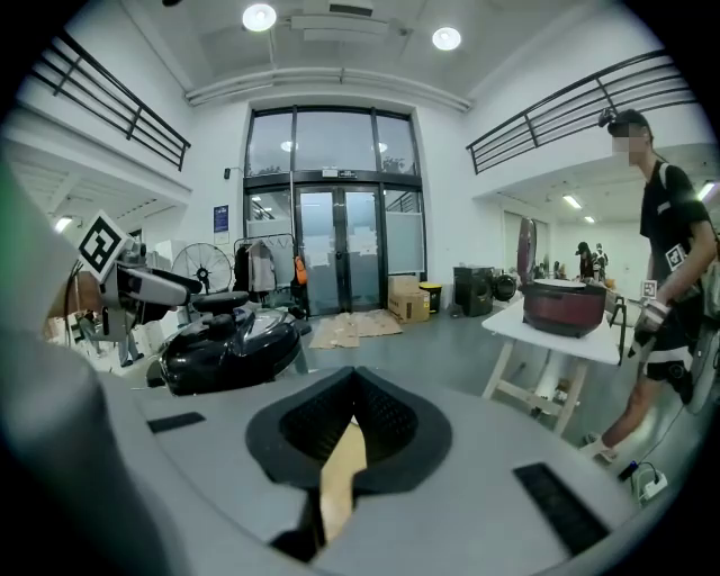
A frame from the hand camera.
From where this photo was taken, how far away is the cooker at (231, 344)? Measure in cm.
17

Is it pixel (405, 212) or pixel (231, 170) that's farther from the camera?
pixel (405, 212)

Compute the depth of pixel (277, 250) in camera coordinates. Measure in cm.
280

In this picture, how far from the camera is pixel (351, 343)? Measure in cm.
207

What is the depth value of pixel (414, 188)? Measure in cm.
324

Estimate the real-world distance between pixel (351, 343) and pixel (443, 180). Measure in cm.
357

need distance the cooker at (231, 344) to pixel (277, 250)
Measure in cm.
300

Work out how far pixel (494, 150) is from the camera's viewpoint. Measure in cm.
241

